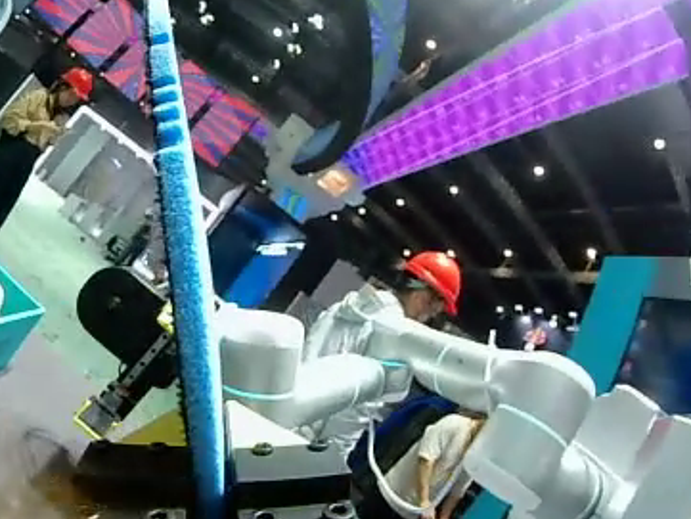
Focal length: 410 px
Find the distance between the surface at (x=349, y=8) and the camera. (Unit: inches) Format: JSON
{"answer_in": 165.3}
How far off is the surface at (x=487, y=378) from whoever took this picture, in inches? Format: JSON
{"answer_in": 20.8}
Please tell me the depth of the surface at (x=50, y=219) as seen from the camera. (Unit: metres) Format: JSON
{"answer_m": 4.877}
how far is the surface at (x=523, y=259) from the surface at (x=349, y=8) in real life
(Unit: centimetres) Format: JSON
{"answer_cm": 463.8}
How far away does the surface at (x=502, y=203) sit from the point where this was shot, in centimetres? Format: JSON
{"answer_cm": 570.0}
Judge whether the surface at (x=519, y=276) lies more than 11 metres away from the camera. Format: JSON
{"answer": false}
